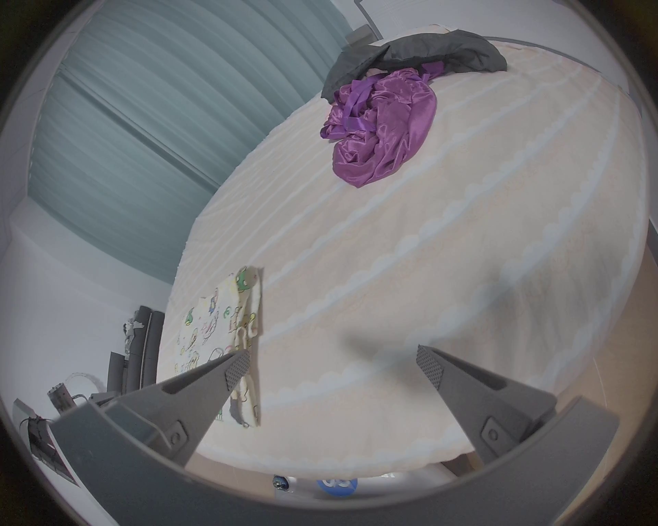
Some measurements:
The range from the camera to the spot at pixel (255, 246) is 32.9 cm.
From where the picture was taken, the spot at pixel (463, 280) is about 11.6 cm away.
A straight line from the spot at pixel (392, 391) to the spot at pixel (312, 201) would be 26.8 cm long.
